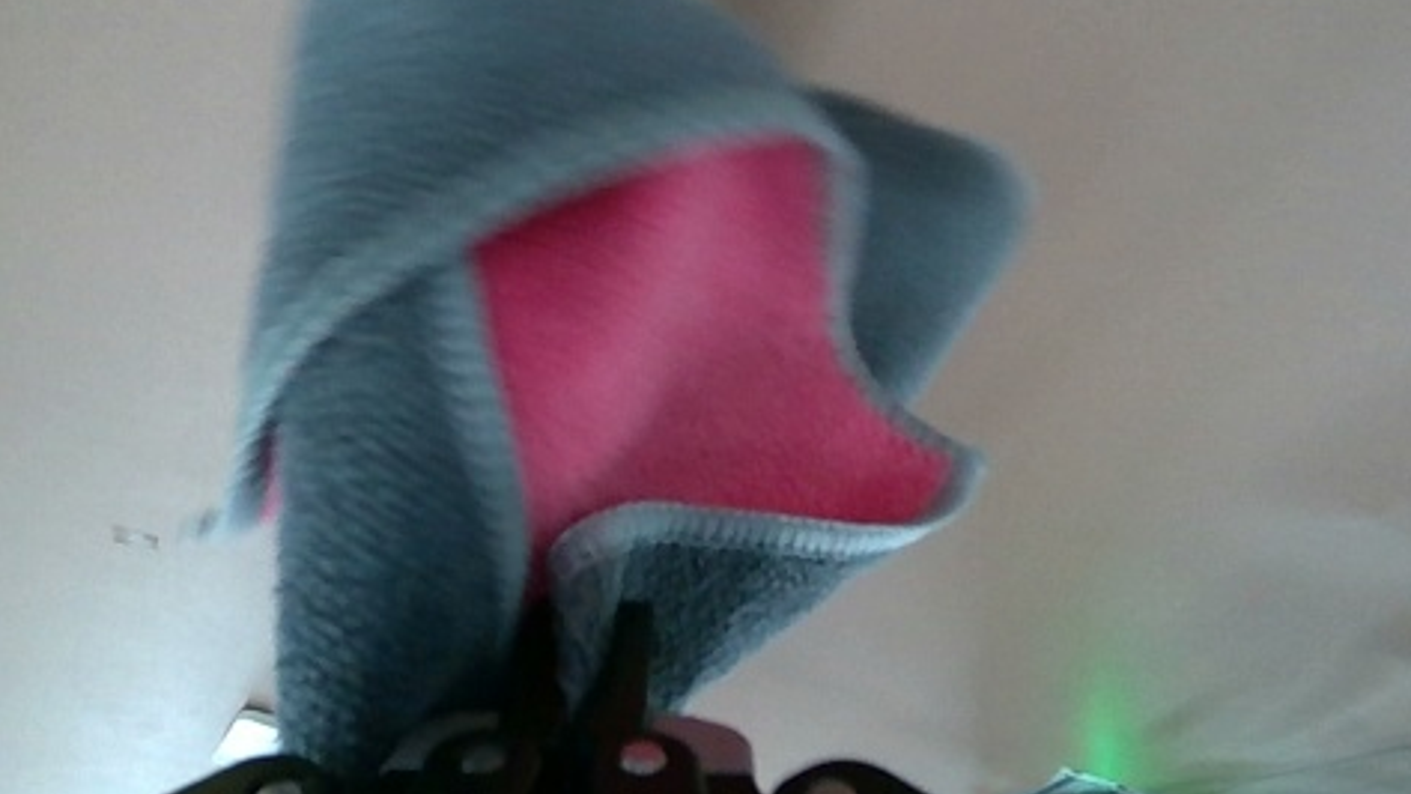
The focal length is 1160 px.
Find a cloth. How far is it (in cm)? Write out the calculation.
Position in the image: (610, 305)
Edge pixels: (254, 331), (978, 465)
Size in the image = √((978 - 254)² + (465 - 331)²) = 736 px
Physical size ≈ 12.9 cm
Distance = focal length × physical size / size in the image = 1160 × 12.9 / 736 = 20.3 cm
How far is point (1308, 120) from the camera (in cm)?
41.9
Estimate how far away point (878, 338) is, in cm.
23.0
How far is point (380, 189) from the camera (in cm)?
19.3
